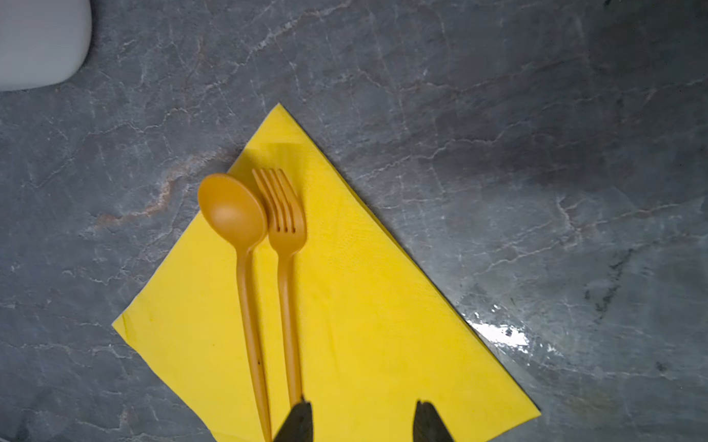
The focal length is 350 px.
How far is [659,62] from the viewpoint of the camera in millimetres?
126

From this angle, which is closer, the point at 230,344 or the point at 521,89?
the point at 521,89

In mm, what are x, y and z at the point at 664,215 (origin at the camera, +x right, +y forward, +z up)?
(125, 136, 2)

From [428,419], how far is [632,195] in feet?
0.41

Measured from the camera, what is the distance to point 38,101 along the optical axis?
0.792 feet

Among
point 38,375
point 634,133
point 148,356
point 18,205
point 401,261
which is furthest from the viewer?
point 38,375

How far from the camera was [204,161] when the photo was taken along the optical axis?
0.21m

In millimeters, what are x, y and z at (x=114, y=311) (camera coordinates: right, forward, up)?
(-181, 265, -64)

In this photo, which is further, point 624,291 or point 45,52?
point 45,52

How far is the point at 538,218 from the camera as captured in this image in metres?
0.15

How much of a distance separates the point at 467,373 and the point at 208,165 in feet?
0.59

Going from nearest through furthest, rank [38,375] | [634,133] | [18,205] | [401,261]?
[634,133]
[401,261]
[18,205]
[38,375]

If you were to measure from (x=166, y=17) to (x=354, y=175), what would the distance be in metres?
0.13

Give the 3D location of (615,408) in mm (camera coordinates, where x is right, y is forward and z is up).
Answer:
(123, 158, -83)

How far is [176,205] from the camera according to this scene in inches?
8.70

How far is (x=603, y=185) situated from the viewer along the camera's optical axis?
0.14 metres

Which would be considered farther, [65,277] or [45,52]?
[65,277]

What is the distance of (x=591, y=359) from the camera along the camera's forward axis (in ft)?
0.52

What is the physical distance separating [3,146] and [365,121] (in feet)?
0.93

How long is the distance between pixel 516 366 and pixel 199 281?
0.19 meters

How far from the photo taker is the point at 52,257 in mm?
276

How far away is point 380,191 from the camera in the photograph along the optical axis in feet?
0.57

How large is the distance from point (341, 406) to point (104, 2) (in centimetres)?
26.3
